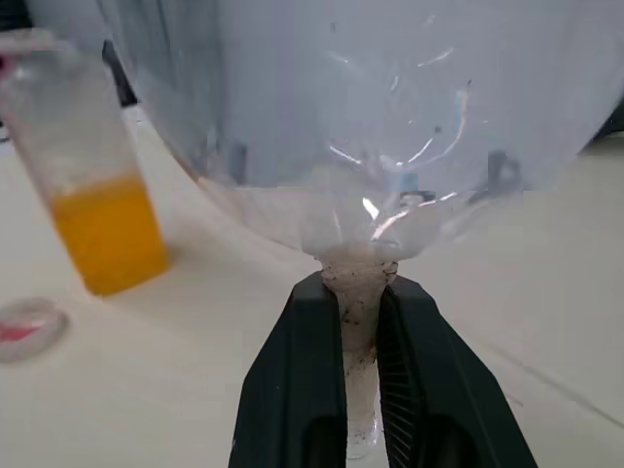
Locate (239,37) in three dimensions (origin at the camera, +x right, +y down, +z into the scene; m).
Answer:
(-0.012, -0.032, 0.071)

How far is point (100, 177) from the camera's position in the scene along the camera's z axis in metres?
0.252

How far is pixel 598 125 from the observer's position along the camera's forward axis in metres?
0.091

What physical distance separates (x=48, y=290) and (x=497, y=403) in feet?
0.990

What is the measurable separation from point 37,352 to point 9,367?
0.58 inches

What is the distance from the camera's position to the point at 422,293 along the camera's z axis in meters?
0.085

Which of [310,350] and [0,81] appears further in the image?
[0,81]

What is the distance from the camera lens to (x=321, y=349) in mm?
68

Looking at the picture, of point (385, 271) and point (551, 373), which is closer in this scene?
point (385, 271)

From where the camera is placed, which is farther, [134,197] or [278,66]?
[134,197]

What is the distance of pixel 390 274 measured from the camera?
0.084 meters

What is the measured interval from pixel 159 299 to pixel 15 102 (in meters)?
0.134

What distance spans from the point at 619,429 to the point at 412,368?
0.177 meters

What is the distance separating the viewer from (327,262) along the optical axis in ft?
0.265

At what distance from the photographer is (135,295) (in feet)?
0.917

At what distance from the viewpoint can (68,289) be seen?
286 millimetres

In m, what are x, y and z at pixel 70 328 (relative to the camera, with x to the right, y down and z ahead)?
(-0.145, 0.057, 0.255)

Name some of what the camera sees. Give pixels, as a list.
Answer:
- wine glass (379, 122)
